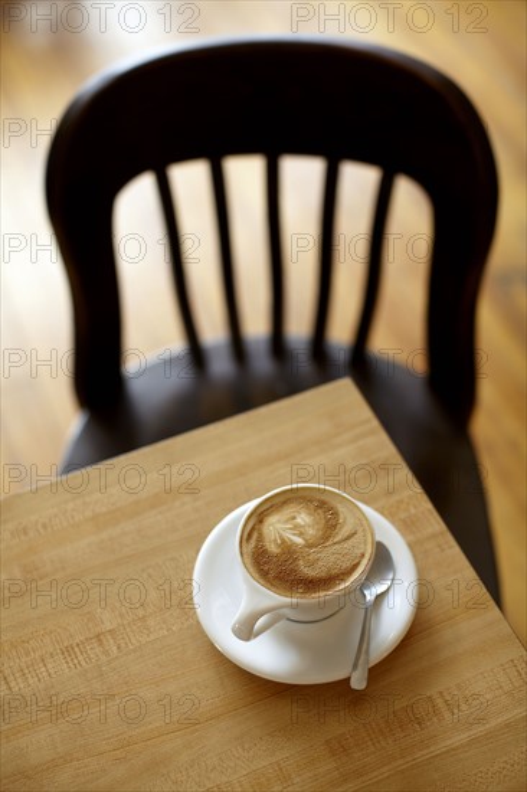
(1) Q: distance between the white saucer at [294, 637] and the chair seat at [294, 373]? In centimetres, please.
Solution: 45.1
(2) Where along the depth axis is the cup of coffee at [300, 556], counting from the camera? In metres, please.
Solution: 1.079
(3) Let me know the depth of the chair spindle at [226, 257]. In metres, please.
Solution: 1.454
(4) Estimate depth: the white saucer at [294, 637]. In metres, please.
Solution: 1.099
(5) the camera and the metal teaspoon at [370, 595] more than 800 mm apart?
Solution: yes
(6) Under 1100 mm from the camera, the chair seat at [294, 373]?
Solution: no
